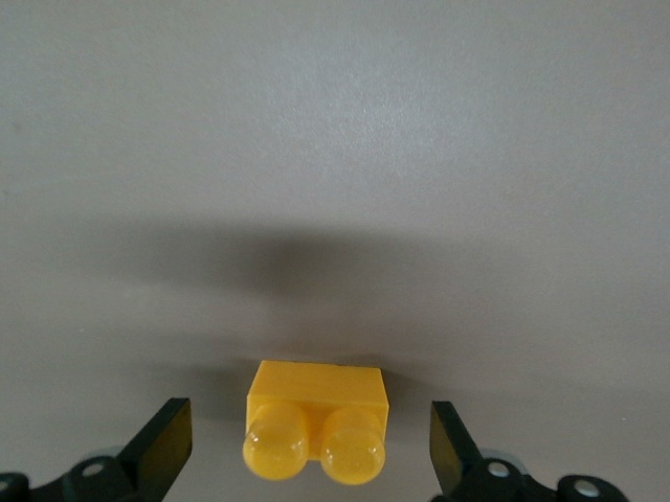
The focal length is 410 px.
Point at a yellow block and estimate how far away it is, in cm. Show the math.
Position in the image: (310, 410)
Endpoints: (246, 418), (386, 426)
Size in the image = √((386 - 246)² + (426 - 418)²) = 140 px
Actual size ≈ 6.1 cm
Depth = focal length · actual size / size in the image = 410 · 6.1 / 140 = 17.9 cm
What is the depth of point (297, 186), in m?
0.194
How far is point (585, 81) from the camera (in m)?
0.190
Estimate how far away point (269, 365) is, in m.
0.203
